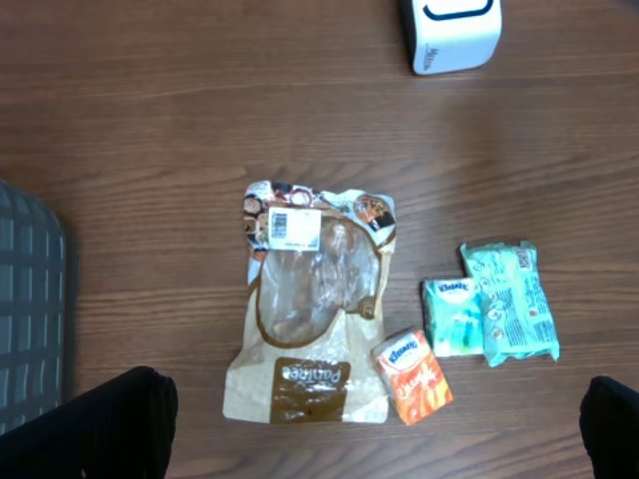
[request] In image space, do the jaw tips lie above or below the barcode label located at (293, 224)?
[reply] below
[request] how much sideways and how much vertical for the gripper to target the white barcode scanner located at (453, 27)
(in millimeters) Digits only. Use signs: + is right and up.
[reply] (+73, +75)
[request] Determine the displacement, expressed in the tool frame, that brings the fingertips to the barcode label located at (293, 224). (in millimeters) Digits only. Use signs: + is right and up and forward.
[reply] (-80, -94, +304)
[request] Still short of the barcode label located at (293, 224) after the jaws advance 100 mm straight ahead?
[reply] yes
